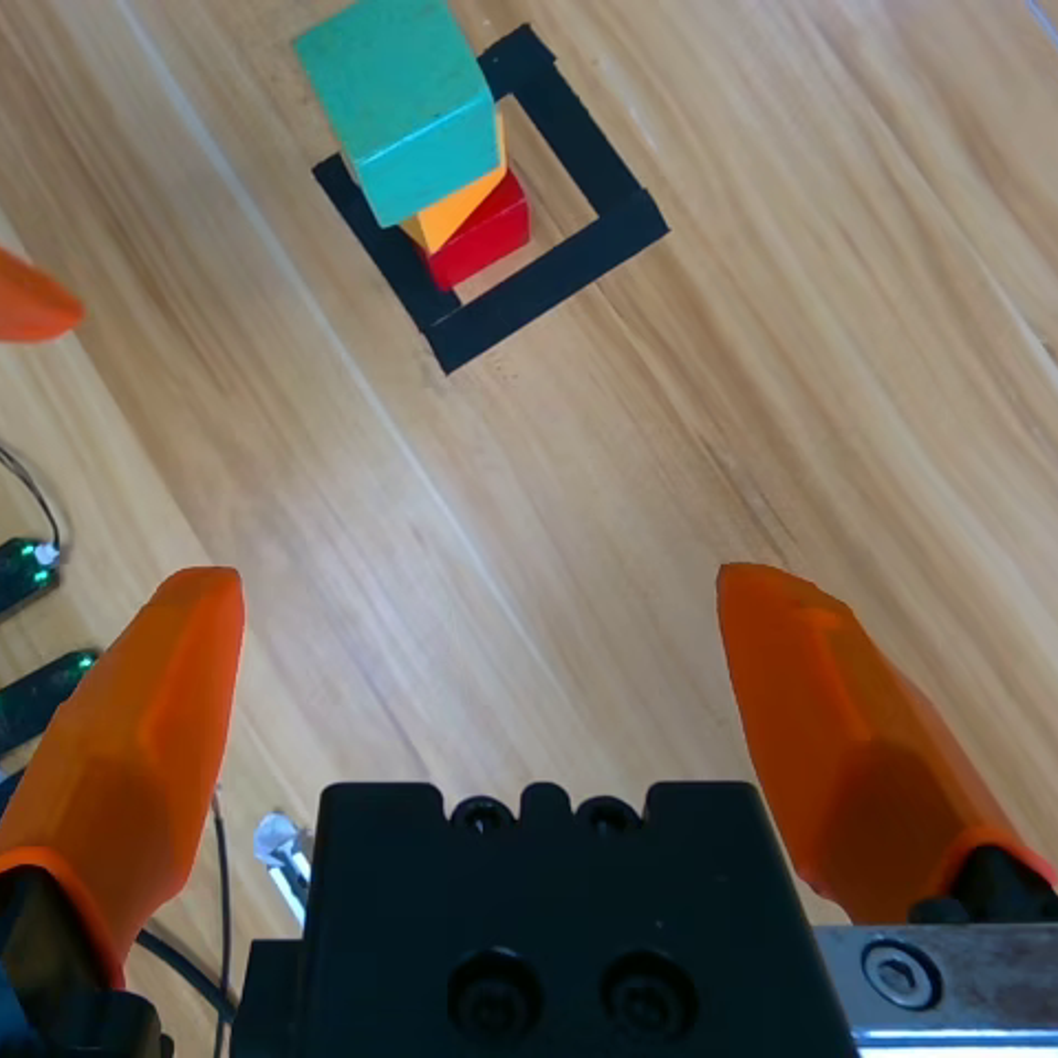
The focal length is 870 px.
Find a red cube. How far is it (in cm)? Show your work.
Pixel: (494, 232)
Edges: (434, 278), (525, 201)
Span in the image = sqrt((525 - 434)^2 + (278 - 201)^2) = 119 px
True span: about 4.4 cm
Depth = focal length * true span / span in the image = 870 * 4.4 / 119 = 32.2 cm
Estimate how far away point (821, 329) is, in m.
0.324
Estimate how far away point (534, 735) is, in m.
0.331
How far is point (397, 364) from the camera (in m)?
0.342
